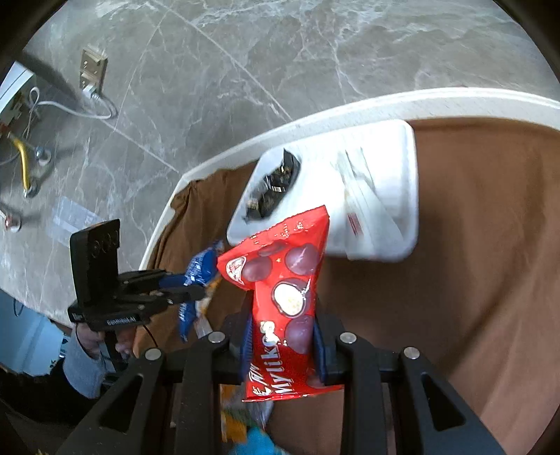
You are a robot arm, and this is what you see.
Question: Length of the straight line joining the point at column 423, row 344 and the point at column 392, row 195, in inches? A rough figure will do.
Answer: 7 in

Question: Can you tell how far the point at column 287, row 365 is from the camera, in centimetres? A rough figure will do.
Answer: 9 cm

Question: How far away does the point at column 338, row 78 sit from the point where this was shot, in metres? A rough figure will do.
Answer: 0.23 m

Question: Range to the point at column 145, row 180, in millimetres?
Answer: 558 mm

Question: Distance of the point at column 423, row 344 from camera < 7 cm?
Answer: No

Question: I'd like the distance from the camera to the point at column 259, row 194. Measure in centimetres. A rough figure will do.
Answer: 32 cm

